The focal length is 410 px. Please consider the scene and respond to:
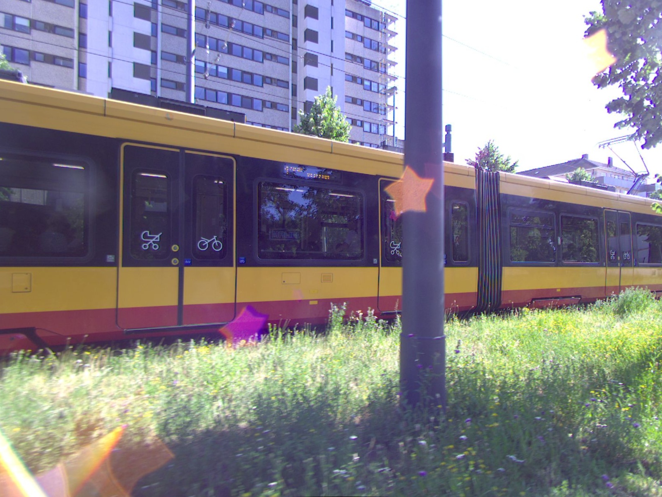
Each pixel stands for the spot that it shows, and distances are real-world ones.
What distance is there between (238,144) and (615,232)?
11088 millimetres

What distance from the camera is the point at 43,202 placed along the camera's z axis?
523cm

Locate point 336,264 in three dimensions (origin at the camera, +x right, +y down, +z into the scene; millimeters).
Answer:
(96, 249, 6888)

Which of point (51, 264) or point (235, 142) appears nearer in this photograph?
point (51, 264)

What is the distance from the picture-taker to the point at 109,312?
208 inches

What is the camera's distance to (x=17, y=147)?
4.88m

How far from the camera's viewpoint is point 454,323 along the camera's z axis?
722 cm

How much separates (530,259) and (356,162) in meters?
5.19

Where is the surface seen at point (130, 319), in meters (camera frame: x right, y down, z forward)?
(-2.60, 0.89, 5.40)

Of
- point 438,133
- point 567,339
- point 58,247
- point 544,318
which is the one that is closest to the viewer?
point 438,133

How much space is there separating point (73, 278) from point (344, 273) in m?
3.87

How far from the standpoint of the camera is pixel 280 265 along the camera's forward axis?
6402 millimetres

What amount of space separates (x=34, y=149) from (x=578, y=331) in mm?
7950

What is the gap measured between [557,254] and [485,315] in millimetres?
3380

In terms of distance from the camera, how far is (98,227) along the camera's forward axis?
207 inches

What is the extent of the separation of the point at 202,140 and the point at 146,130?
715 mm

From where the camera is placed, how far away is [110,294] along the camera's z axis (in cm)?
528

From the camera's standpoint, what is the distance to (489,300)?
8856mm

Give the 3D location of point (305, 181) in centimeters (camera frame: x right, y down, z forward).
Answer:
(-40, -104, 661)

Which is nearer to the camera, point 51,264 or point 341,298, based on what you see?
point 51,264

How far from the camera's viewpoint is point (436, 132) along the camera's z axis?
3.16 meters

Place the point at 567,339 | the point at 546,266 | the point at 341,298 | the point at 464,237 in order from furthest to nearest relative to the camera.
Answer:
the point at 546,266, the point at 464,237, the point at 341,298, the point at 567,339

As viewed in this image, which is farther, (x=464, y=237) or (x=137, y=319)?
(x=464, y=237)
